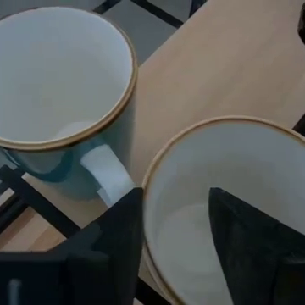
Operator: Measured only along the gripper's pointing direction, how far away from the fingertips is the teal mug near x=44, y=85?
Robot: Around 0.045 metres
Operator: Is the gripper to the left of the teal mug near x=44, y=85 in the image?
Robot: No
